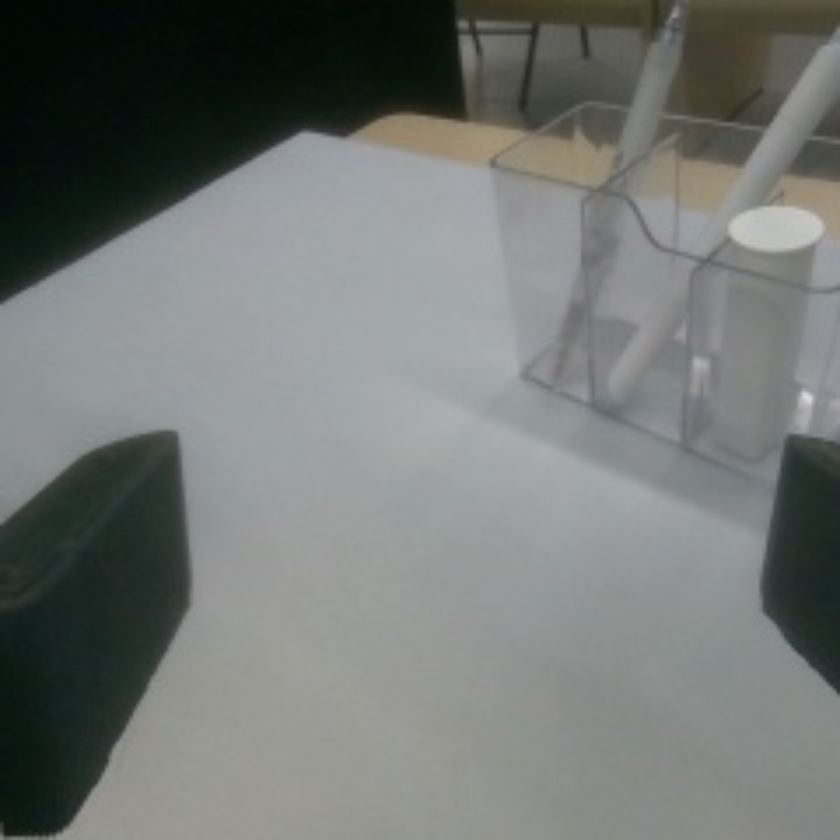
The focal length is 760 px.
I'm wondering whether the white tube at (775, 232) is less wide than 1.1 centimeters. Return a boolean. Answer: false
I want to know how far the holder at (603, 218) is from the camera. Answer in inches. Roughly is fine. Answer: 10 inches
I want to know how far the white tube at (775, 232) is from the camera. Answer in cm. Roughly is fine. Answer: 23 centimeters
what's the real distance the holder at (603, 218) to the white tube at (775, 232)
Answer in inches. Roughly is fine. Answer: 2 inches
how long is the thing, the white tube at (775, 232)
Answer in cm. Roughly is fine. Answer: 9 centimeters
